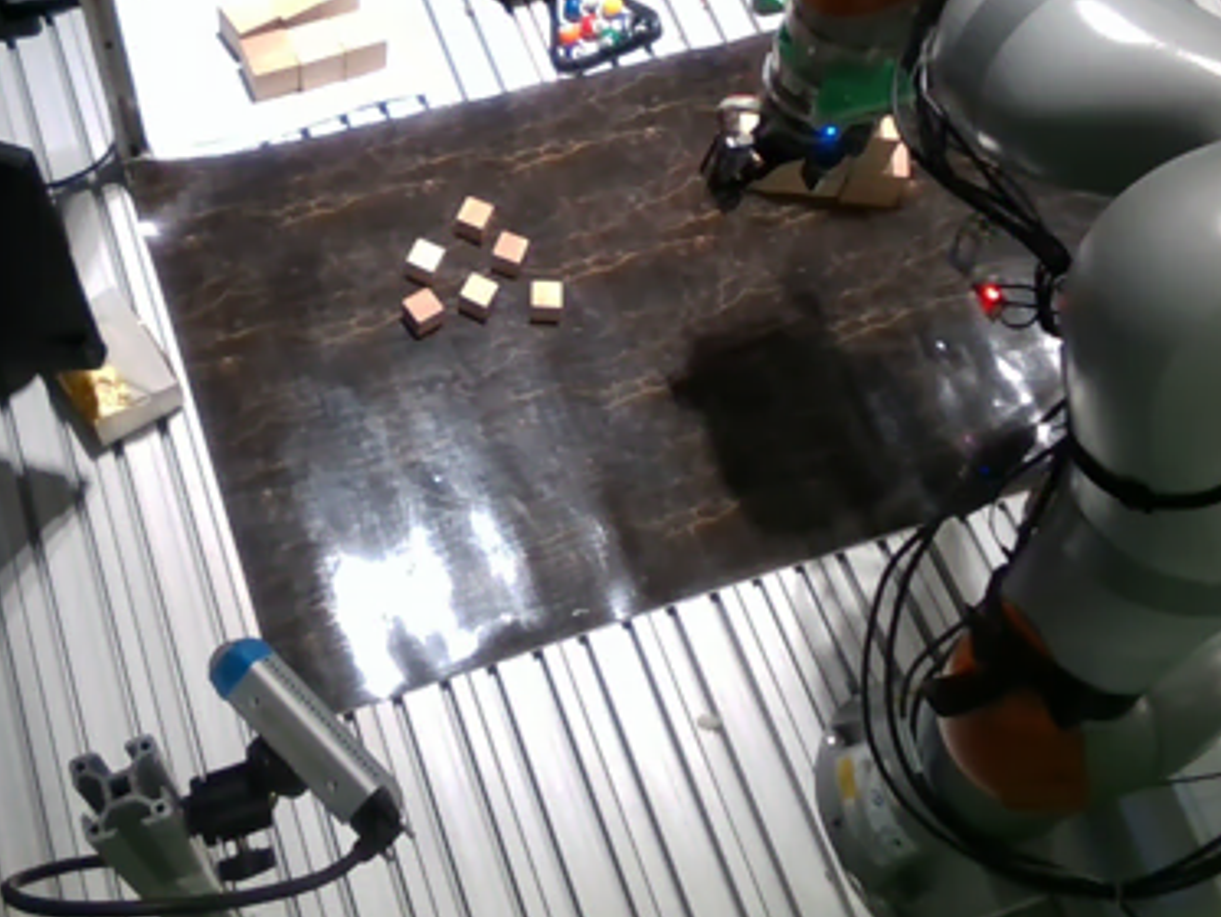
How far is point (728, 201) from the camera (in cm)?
130.7
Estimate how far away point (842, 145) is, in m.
1.308
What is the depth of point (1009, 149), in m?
0.865
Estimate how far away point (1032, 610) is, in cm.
92.6
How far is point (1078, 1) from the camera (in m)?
0.830
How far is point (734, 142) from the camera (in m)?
1.233
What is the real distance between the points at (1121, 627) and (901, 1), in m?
0.439
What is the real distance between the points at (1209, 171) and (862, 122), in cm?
54.7
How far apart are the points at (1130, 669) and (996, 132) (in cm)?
33.1
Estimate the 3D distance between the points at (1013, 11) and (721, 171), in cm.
41.9
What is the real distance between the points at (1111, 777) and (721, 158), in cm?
56.9
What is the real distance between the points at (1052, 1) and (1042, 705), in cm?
42.6
